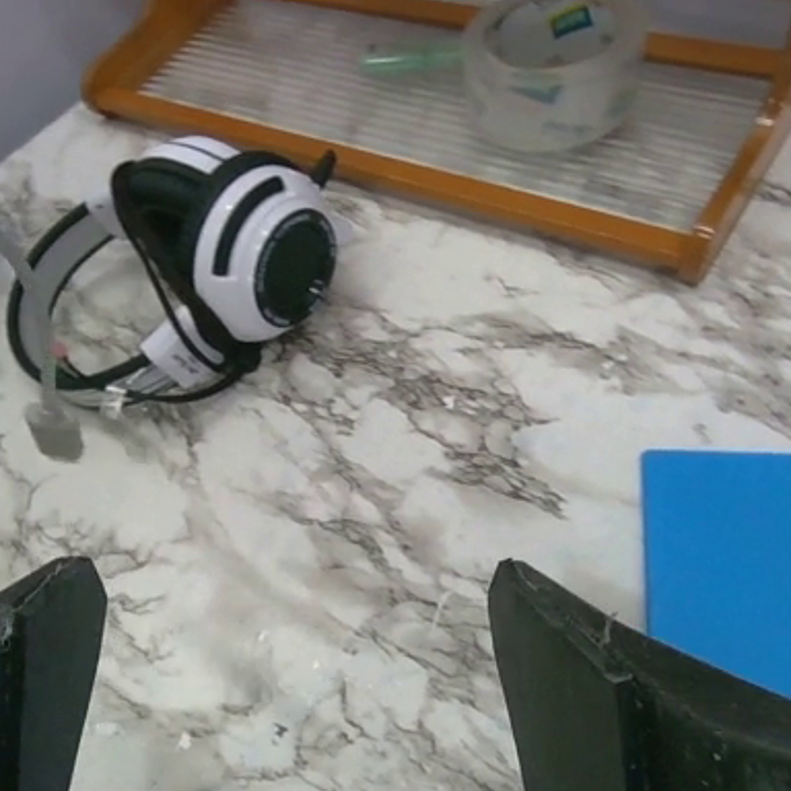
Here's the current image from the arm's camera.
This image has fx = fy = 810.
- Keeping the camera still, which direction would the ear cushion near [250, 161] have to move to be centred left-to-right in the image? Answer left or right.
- Right
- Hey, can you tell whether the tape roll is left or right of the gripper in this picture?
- Right
